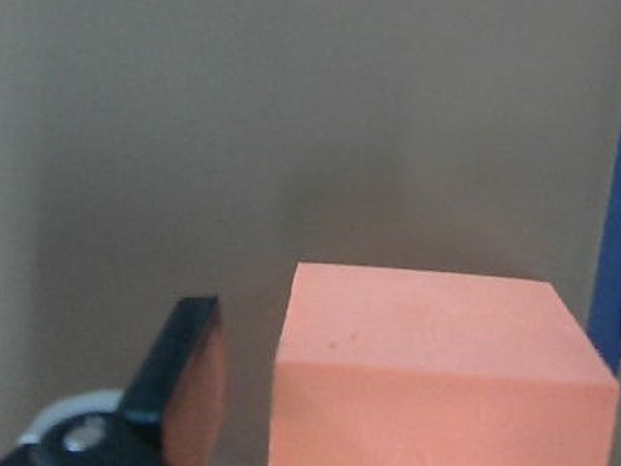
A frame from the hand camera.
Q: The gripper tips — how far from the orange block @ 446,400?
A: About 0.022 metres from the orange block @ 446,400.
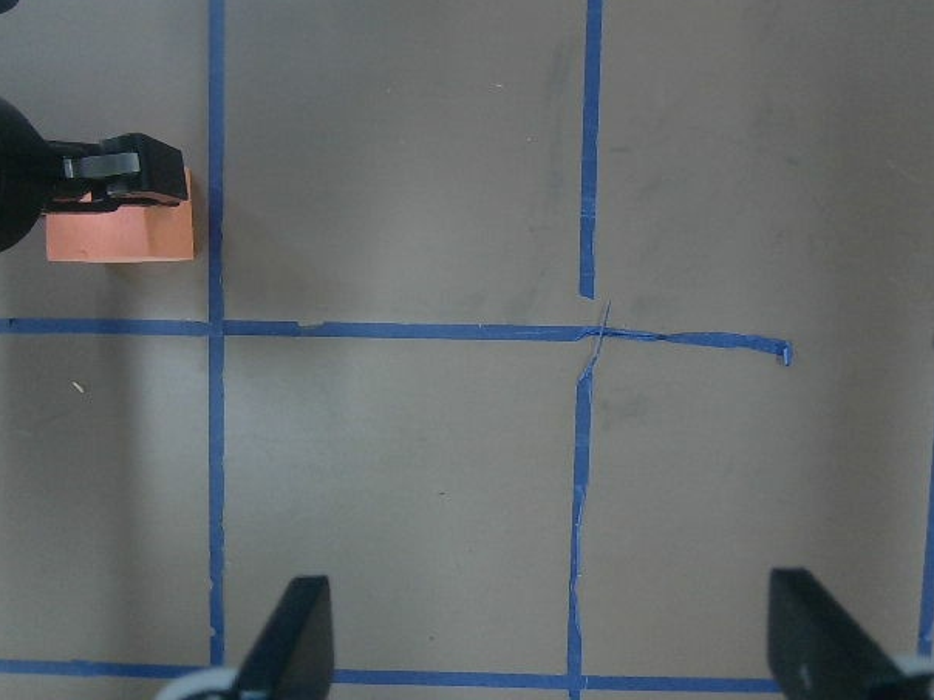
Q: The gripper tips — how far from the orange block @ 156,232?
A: About 0.354 metres from the orange block @ 156,232.
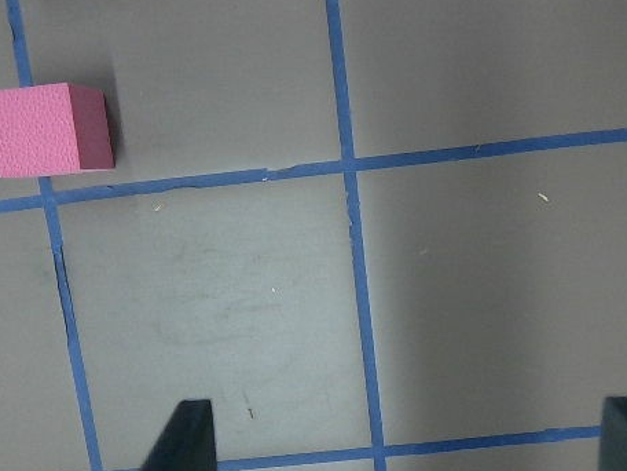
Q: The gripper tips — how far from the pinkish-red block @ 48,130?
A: About 0.385 metres from the pinkish-red block @ 48,130.
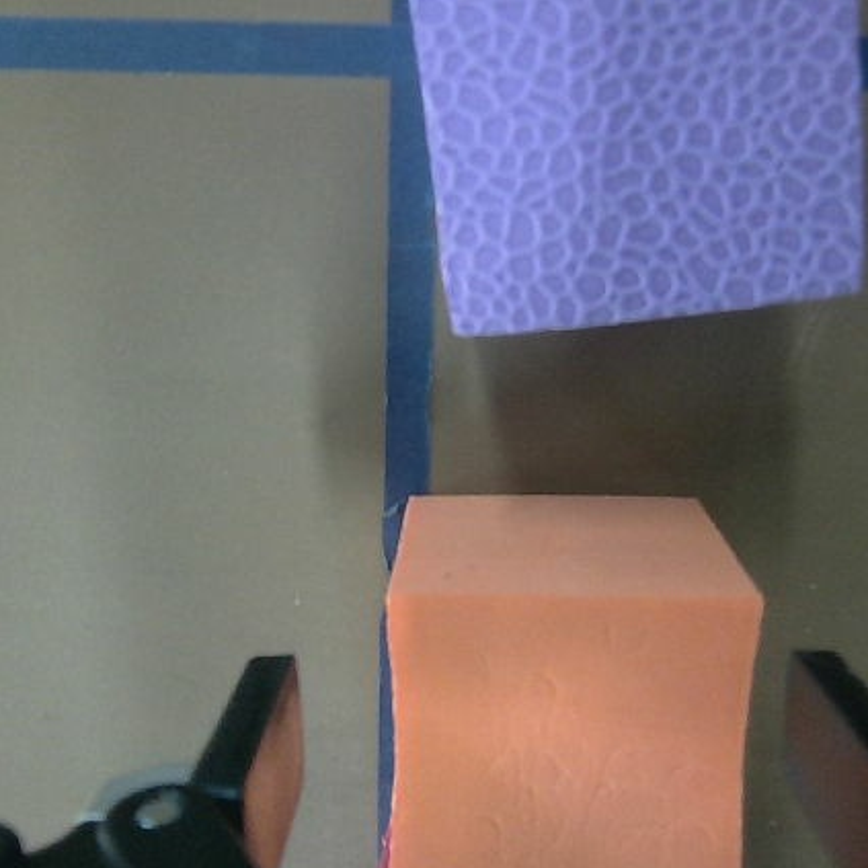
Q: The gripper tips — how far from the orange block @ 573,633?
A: About 0.014 metres from the orange block @ 573,633.
